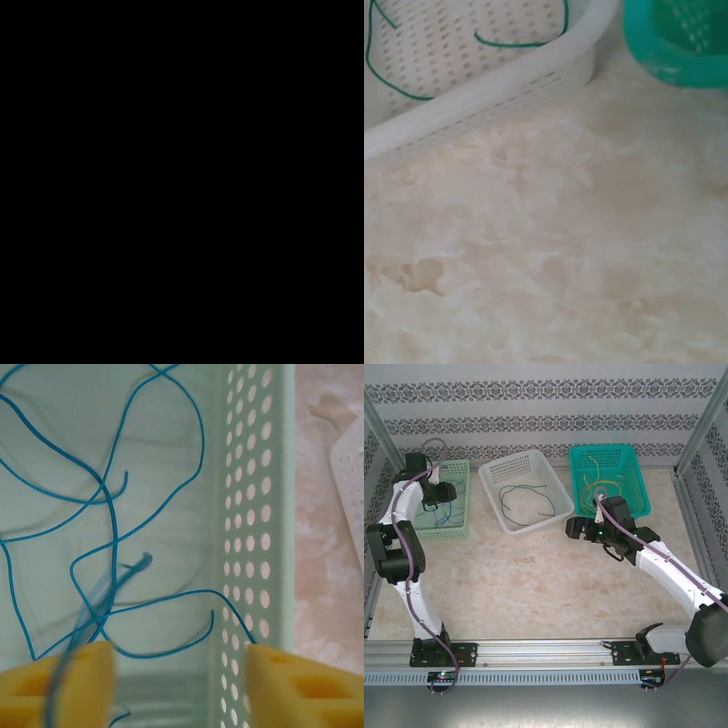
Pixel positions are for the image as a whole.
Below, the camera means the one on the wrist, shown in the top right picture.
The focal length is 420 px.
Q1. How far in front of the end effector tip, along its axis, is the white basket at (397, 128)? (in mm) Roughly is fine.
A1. I'd say 139 mm.

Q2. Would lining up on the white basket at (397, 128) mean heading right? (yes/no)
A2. No

